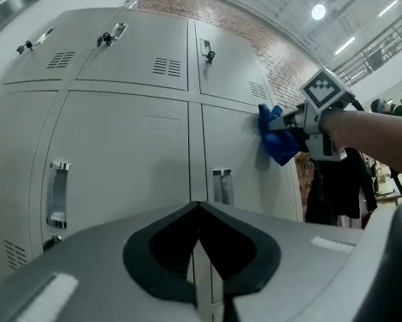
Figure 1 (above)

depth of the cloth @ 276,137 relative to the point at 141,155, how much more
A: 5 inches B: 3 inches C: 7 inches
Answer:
B
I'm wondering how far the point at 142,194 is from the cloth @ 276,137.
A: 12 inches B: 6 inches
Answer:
A
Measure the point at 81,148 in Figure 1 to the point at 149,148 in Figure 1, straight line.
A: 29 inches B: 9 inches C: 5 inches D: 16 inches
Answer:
C
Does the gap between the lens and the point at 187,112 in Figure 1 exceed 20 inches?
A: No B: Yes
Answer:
A
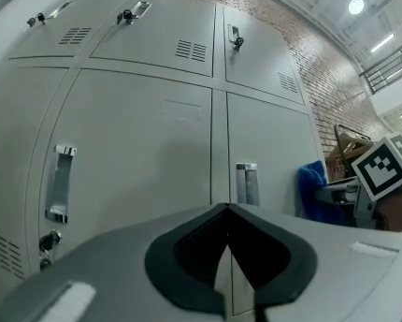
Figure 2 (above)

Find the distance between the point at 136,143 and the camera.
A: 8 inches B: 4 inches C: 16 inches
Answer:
A
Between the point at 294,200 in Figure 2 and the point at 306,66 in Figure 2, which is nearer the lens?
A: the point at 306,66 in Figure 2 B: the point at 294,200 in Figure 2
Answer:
B
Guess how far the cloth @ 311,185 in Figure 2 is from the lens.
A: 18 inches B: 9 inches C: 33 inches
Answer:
B
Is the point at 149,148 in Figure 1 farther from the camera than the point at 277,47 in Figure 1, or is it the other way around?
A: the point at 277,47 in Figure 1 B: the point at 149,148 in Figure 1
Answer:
A
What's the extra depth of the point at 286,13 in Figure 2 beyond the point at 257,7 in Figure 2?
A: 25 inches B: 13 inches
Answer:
B
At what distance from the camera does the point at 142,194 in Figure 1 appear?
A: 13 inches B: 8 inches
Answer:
B
